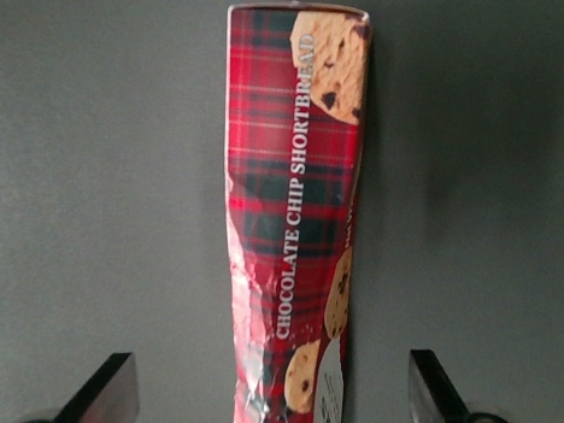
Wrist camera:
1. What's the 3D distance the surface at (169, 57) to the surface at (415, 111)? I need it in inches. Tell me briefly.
approx 4.5 inches
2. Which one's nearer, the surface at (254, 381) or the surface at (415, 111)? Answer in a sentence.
The surface at (254, 381) sits closer.
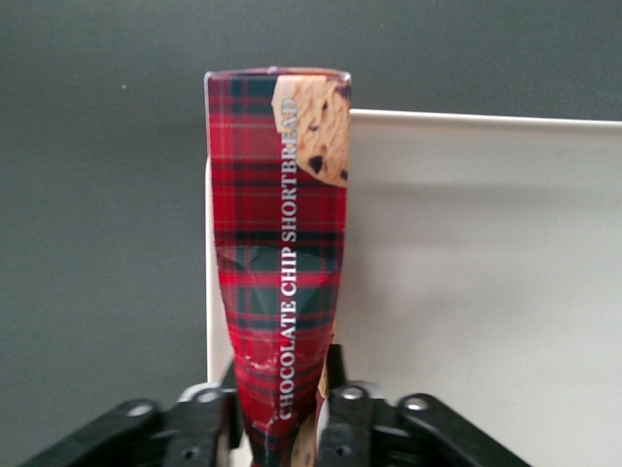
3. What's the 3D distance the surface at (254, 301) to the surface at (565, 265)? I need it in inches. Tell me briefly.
approx 6.9 inches
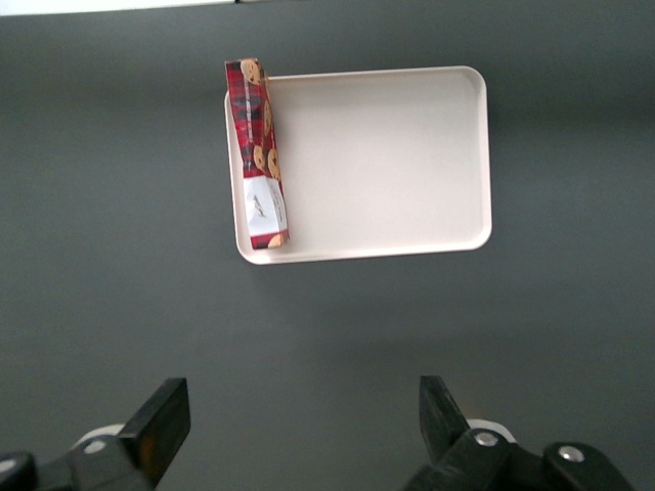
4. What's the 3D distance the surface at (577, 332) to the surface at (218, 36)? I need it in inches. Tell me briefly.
approx 26.3 inches
